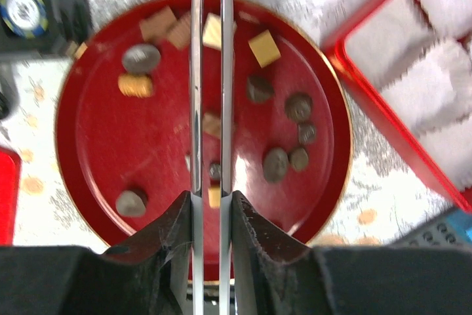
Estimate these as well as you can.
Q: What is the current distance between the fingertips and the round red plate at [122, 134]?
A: 0.195 m
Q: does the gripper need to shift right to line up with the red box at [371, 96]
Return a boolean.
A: True
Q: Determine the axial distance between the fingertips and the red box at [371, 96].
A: 0.103 m
